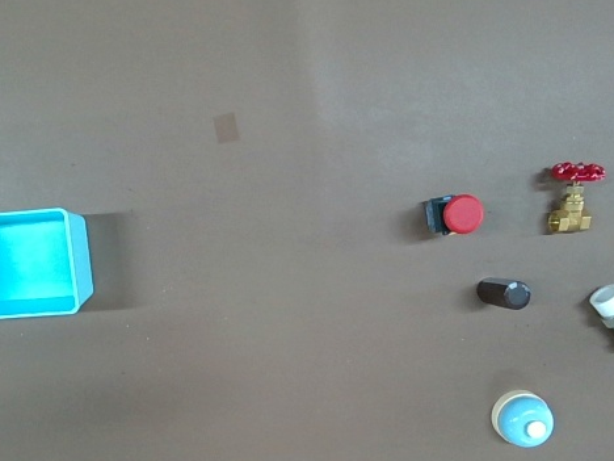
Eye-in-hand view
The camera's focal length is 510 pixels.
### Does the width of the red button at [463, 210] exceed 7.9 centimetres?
No

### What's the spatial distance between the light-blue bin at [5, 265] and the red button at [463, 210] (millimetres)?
505 millimetres

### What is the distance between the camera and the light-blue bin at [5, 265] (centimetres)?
58.8 centimetres

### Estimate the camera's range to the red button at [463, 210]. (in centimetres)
49.8 centimetres

